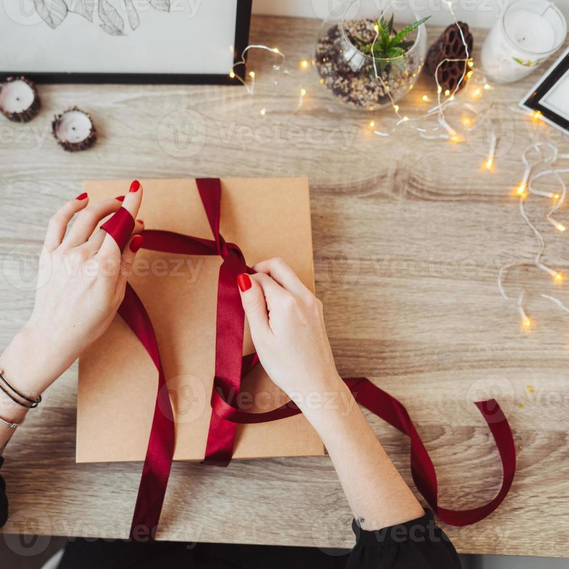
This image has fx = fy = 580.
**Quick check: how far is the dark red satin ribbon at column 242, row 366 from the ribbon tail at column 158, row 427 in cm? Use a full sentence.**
The actual distance between the dark red satin ribbon at column 242, row 366 and the ribbon tail at column 158, row 427 is close to 9.8 centimeters.

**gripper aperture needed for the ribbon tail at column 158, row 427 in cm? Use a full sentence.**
For the ribbon tail at column 158, row 427, the width is 2.1 centimeters.

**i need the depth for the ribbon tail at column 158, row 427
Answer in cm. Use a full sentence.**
The camera is separated from the ribbon tail at column 158, row 427 by 54.7 centimeters.

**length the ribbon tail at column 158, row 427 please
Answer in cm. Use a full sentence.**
At its longest, the ribbon tail at column 158, row 427 measures roughly 23.9 centimeters.

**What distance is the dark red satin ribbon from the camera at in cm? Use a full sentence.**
From the viewpoint of this photo, the dark red satin ribbon is 56.2 centimeters away.

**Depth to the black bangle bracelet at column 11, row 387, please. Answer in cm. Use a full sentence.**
The image puts the black bangle bracelet at column 11, row 387 at a depth of 54.2 centimeters.

